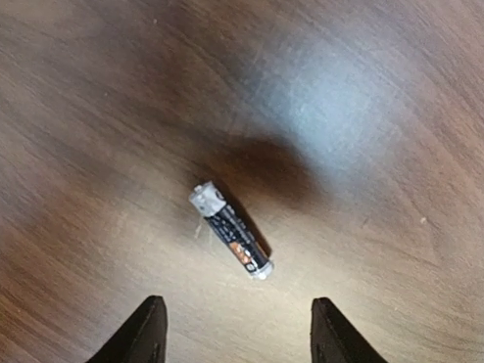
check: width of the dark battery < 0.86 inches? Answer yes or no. yes
